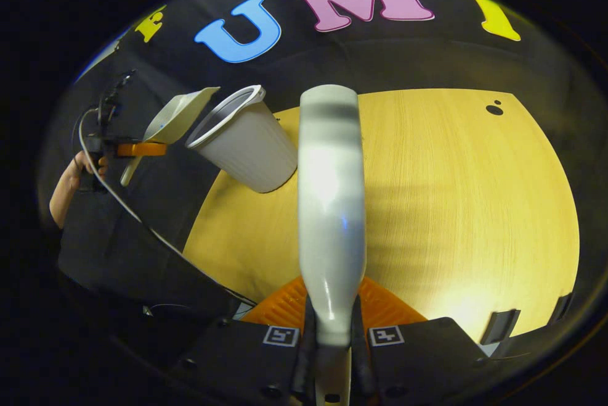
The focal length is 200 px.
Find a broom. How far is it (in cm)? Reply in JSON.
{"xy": [330, 207], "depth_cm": 9.8}
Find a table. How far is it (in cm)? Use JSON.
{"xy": [454, 207], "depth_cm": 28.1}
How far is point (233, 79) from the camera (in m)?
0.573
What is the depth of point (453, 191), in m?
0.296
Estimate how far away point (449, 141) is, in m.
0.350
